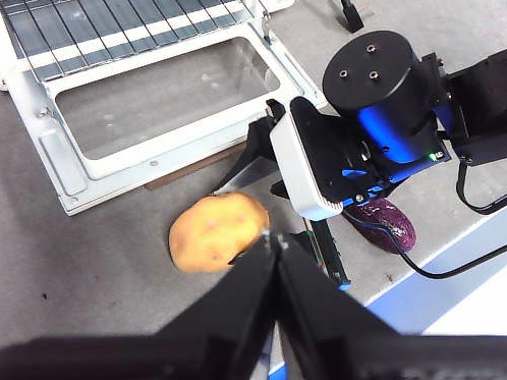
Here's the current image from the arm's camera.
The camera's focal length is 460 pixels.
would 19 centimetres of forward travel leave the gripper short of the potato
yes

Checking alignment with the potato: does the arm go left or right?
left

